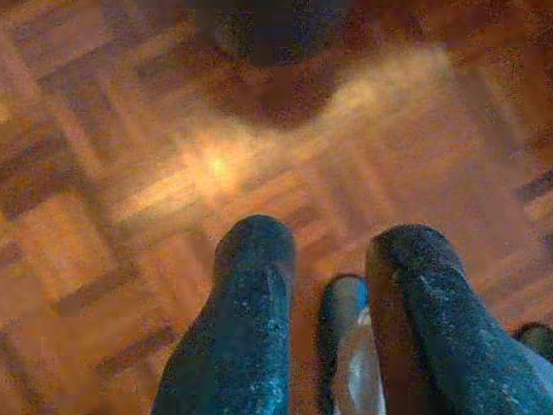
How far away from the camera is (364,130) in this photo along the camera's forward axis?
2.090ft

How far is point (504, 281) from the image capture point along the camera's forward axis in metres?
0.630

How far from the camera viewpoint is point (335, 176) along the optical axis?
63.8 centimetres

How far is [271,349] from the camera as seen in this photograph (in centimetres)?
6.2

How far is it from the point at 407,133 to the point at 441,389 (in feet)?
1.998

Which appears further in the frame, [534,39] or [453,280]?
[534,39]

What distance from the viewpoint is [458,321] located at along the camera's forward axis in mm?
64

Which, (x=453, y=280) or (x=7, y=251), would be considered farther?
(x=7, y=251)

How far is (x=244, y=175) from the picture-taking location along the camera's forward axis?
63.8cm

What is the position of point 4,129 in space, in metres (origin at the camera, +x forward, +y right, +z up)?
(0.655, -0.356, 0.102)

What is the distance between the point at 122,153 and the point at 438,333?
62.9 centimetres

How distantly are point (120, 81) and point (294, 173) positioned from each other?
25.5 cm

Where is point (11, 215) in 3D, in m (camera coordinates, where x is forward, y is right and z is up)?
(0.652, -0.347, -0.011)

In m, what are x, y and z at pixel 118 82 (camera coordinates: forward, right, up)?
(0.646, -0.204, 0.162)

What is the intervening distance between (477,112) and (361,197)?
18.9 centimetres

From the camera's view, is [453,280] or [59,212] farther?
[59,212]

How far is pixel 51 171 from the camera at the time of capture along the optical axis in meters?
0.650

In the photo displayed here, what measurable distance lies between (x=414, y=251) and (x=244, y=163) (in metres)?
0.566

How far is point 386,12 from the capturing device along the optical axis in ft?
2.102

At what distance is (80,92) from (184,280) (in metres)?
0.279

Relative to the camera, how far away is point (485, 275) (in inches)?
24.85
